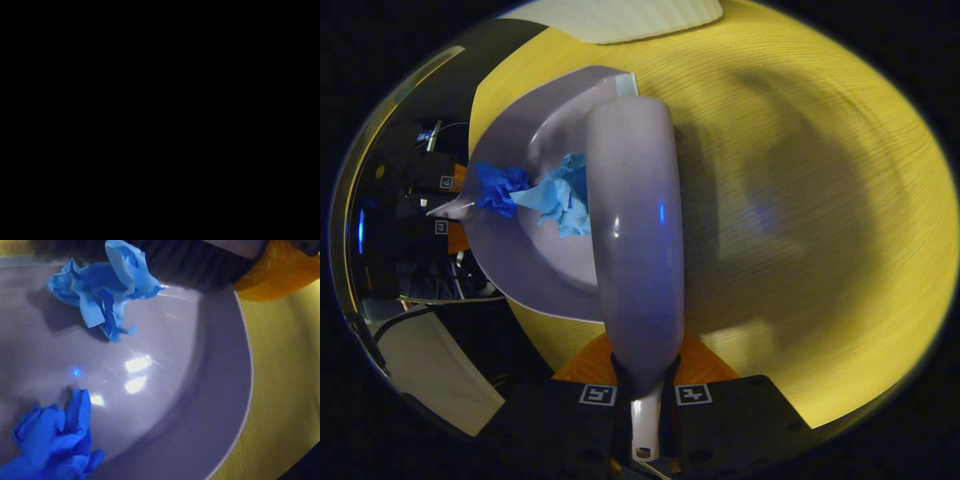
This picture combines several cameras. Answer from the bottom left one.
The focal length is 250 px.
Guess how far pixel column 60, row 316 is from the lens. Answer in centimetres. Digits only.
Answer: 13.5
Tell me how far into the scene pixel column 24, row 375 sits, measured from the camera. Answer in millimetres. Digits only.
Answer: 122
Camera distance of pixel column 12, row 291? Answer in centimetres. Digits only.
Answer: 12.3
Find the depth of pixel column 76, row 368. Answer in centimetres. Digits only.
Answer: 13.6
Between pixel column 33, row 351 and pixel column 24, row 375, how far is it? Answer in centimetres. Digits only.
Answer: 1.7
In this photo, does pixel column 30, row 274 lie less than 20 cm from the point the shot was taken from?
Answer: Yes.
